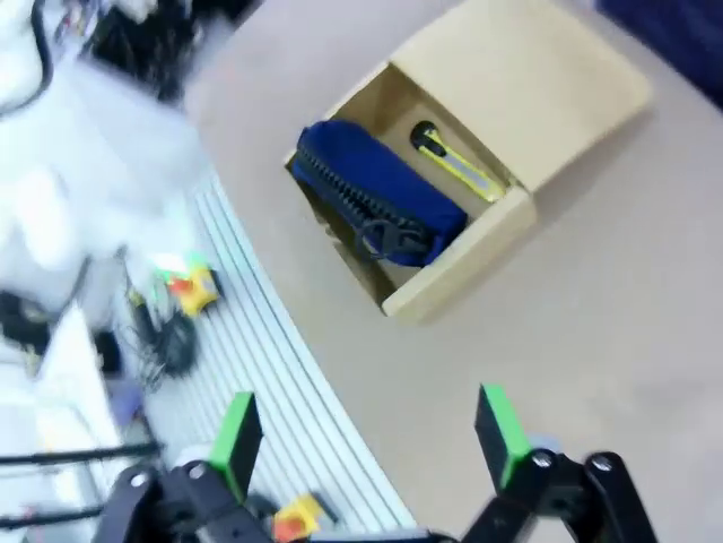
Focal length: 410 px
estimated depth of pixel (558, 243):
40.2 cm
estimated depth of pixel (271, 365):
73.3 cm
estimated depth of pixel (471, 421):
42.1 cm
